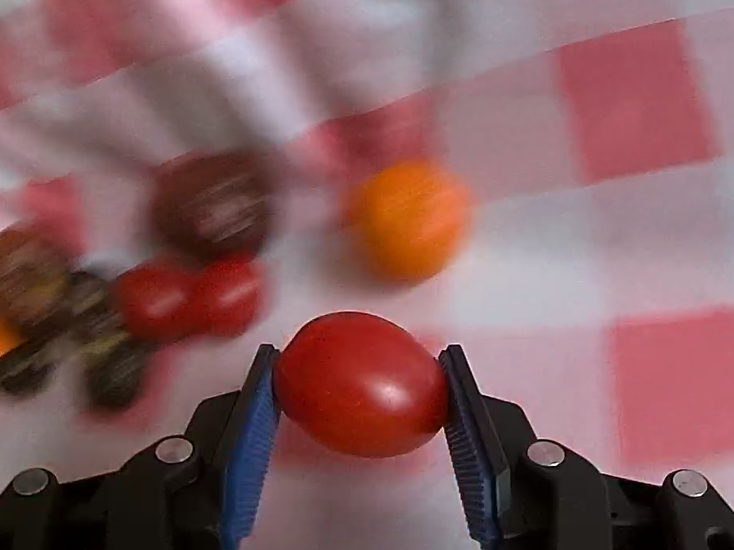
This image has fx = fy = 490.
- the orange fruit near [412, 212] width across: 4.6 cm
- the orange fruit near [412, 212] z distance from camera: 17.3 cm
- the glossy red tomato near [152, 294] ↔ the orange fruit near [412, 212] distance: 11.6 cm
